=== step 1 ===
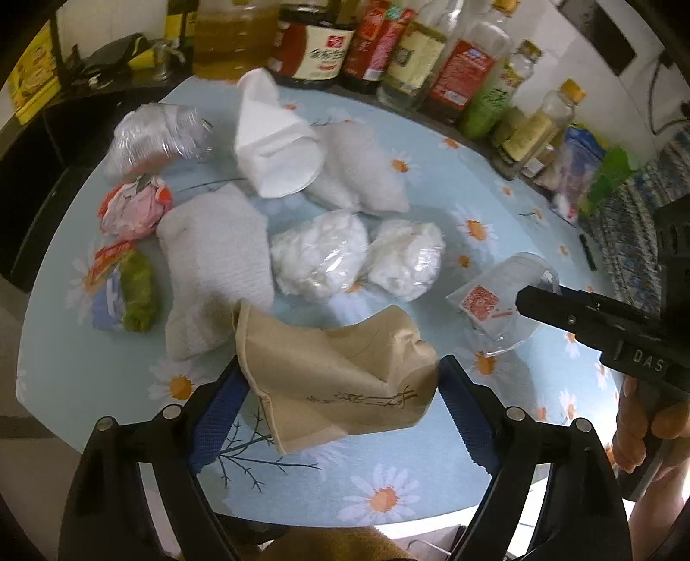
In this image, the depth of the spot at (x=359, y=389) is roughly 9 cm.
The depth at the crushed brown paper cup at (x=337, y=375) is 8 cm.
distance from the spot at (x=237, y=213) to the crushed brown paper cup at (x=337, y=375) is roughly 10 cm
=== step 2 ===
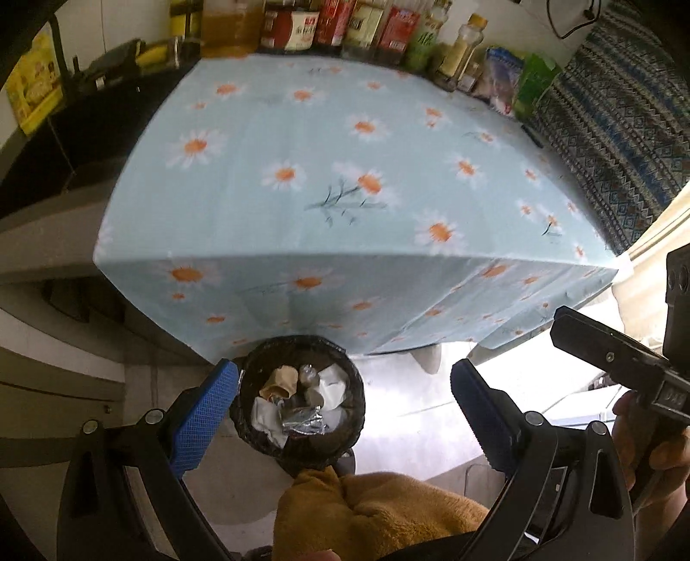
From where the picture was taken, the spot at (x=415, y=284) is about 27 cm away.
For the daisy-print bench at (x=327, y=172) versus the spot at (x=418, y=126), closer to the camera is the daisy-print bench at (x=327, y=172).
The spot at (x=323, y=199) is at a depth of 21 cm.
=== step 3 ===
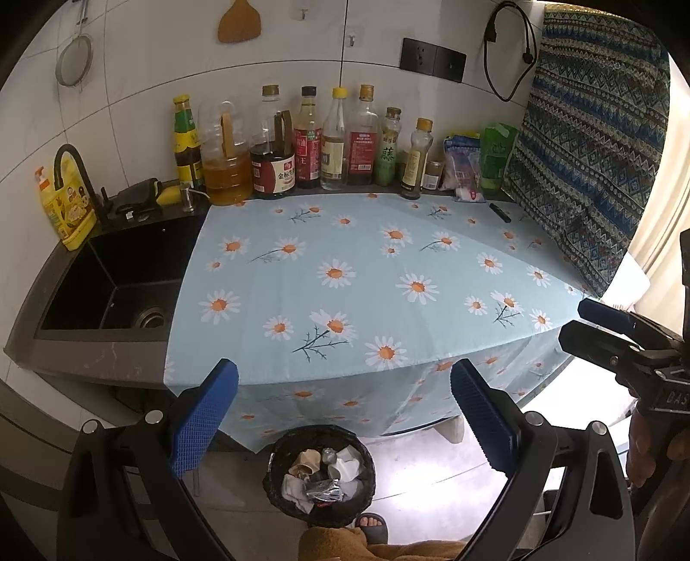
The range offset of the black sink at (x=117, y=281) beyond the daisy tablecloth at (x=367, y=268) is 14 cm.
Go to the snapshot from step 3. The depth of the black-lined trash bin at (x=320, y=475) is 54 cm.
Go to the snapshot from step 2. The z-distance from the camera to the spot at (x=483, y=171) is 29 cm.
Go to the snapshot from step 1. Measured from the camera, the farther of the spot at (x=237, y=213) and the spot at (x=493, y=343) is the spot at (x=493, y=343).
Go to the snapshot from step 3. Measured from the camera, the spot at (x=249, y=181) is 55 cm away.
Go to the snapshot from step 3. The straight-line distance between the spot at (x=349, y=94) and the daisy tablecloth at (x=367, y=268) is 42 cm.
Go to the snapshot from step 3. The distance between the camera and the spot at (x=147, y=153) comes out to 48 cm.
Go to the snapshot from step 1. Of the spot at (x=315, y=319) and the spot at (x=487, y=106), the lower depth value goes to the spot at (x=315, y=319).
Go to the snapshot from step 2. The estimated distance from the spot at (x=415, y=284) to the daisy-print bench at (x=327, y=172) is 14 cm.
